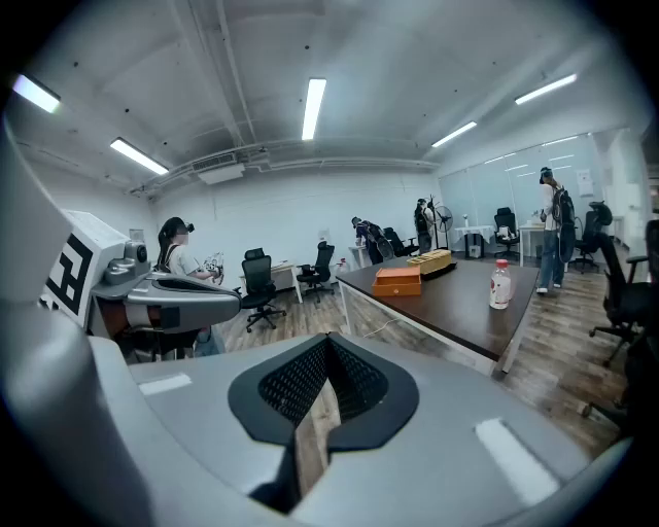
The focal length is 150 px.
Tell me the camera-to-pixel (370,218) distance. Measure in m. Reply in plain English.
It's 3.87m away.

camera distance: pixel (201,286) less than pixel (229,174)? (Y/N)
Y

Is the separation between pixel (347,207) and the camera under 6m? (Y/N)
Y

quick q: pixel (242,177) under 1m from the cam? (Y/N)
N

